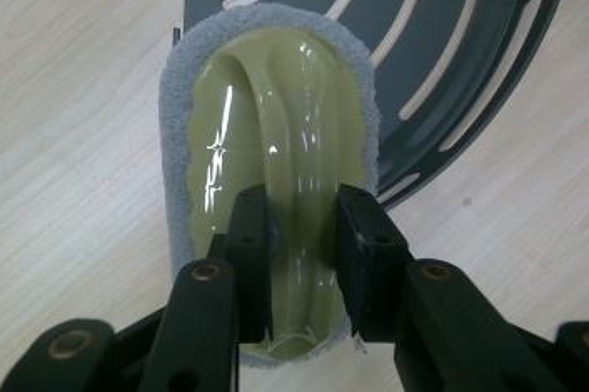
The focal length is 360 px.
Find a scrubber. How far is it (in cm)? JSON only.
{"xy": [271, 117], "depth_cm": 9.1}
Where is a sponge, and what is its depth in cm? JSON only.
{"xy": [241, 20], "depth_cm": 10.9}
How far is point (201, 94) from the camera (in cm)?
10.0
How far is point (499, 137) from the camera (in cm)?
25.6
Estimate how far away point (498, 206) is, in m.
0.261
